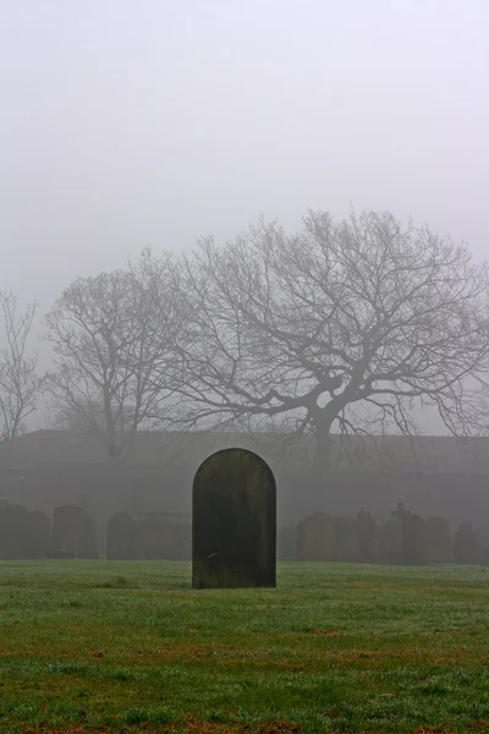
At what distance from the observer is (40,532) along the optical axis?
3291 cm

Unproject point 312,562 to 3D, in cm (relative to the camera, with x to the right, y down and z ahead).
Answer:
(200, 574, 2977)

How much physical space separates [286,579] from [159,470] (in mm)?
29245

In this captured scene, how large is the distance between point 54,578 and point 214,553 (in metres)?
3.08

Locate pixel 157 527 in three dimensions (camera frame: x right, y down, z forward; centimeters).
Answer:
(-288, 529, 3328)

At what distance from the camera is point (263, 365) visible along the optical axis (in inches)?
1593

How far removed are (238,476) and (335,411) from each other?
27.8 metres

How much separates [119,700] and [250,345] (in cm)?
3592

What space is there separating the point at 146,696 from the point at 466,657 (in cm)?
241

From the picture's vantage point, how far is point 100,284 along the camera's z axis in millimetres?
53688

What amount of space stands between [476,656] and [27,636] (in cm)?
346

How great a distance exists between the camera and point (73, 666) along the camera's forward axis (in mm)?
6379

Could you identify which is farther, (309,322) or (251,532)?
(309,322)

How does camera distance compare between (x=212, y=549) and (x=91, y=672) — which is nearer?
(x=91, y=672)

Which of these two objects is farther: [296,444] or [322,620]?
[296,444]

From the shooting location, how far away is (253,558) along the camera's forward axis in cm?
1384

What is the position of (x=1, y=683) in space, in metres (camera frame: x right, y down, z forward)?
(-1.40, 1.83, 5.84)

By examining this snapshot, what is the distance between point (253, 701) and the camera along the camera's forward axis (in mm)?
5352

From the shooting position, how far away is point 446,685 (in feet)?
18.7

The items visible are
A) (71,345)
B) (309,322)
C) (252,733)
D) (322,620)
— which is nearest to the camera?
(252,733)

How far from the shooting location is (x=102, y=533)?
4097cm

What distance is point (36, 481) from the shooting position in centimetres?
4628

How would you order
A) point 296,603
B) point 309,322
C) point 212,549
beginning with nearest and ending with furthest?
point 296,603, point 212,549, point 309,322
